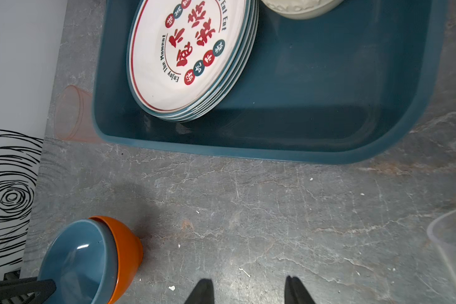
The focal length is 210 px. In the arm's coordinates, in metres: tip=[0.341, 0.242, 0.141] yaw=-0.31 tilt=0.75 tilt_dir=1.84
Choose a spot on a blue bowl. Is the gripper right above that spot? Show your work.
Blue bowl: pixel (79, 263)
Where the gripper would land: (304, 239)
Gap right in the image ≈ -0.303 m
Gap up in the image ≈ -0.045 m
Image right, in the arm's axes = (cos(yaw), sin(yaw)) = (cos(-0.31), sin(-0.31)) = (0.952, -0.305)
Image up, in the arm's axes = (-sin(yaw), cos(yaw)) = (0.305, 0.952)
Move = gap right · image right + gap up · image up = -0.303 · (0.952, -0.305) + (-0.045) · (0.305, 0.952) = (-0.302, 0.050) m
Target = tip + move = (0.341, 0.242) + (-0.302, 0.050) = (0.039, 0.292) m
Distance to move = √((-0.302)² + 0.050²) = 0.306 m
Lined up (within 0.02 m)? 0.306 ≥ 0.02, so no
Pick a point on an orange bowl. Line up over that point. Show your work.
Orange bowl: pixel (129, 245)
Where the gripper would land: (304, 239)
Gap right in the image ≈ -0.223 m
Gap up in the image ≈ -0.018 m
Image right, in the arm's axes = (cos(yaw), sin(yaw)) = (cos(-0.31), sin(-0.31)) = (0.952, -0.305)
Image up, in the arm's axes = (-sin(yaw), cos(yaw)) = (0.305, 0.952)
Move = gap right · image right + gap up · image up = -0.223 · (0.952, -0.305) + (-0.018) · (0.305, 0.952) = (-0.218, 0.051) m
Target = tip + move = (0.341, 0.242) + (-0.218, 0.051) = (0.123, 0.293) m
Distance to move = √((-0.218)² + 0.051²) = 0.224 m
Lined up already (within 0.02 m)? 0.224 ≥ 0.02, so no
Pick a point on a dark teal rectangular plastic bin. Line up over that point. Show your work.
Dark teal rectangular plastic bin: pixel (332, 92)
Where the gripper would land: (304, 239)
Gap right in the image ≈ 0.035 m
Gap up in the image ≈ 0.134 m
Image right, in the arm's axes = (cos(yaw), sin(yaw)) = (cos(-0.31), sin(-0.31)) = (0.952, -0.305)
Image up, in the arm's axes = (-sin(yaw), cos(yaw)) = (0.305, 0.952)
Move = gap right · image right + gap up · image up = 0.035 · (0.952, -0.305) + 0.134 · (0.305, 0.952) = (0.074, 0.117) m
Target = tip + move = (0.341, 0.242) + (0.074, 0.117) = (0.415, 0.359) m
Distance to move = √(0.074² + 0.117²) = 0.138 m
Lined up already (within 0.02 m)? 0.138 ≥ 0.02, so no
